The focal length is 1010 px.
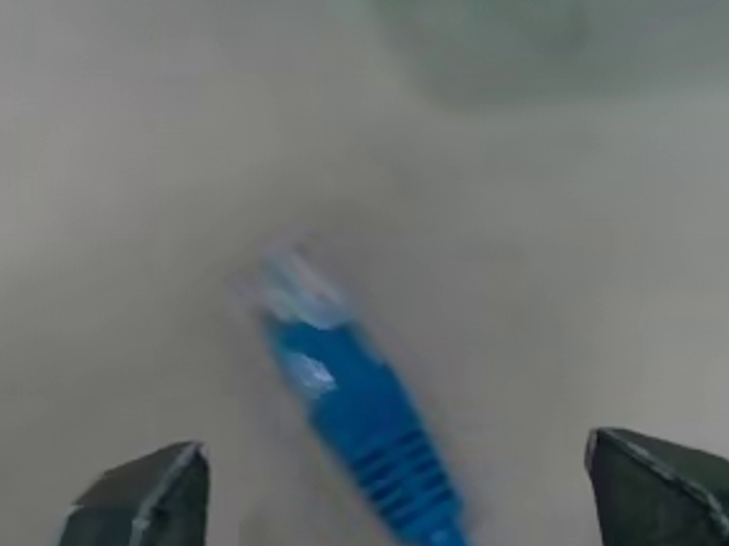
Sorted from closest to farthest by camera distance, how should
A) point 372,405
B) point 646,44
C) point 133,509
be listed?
point 133,509 → point 372,405 → point 646,44

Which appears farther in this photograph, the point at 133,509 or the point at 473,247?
the point at 473,247

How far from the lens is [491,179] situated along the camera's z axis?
14.0 centimetres

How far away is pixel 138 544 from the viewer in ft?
0.235

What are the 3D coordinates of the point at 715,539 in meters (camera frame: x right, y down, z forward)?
(0.025, 0.019, 0.073)

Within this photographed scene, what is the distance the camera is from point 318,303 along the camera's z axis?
4.98 inches

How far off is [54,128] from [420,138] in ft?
0.160

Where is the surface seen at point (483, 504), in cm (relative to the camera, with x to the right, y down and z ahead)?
(1.4, 2.8, 12.1)

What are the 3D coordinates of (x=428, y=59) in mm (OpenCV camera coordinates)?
(9, -30, 145)

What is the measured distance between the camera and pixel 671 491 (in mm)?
81

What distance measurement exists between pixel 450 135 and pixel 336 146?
0.054ft

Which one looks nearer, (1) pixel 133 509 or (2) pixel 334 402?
(1) pixel 133 509

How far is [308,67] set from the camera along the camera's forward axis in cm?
14.1

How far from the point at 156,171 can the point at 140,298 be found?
0.018 m

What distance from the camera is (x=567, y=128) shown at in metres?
0.146

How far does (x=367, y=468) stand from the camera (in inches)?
4.57

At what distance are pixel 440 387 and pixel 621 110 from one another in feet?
0.171

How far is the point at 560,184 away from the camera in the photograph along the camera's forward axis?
0.466 ft

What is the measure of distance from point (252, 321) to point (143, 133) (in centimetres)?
2.9

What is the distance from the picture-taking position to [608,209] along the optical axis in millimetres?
142

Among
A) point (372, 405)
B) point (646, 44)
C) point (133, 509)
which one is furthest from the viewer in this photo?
point (646, 44)

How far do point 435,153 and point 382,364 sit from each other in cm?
3.4

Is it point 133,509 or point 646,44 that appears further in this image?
point 646,44
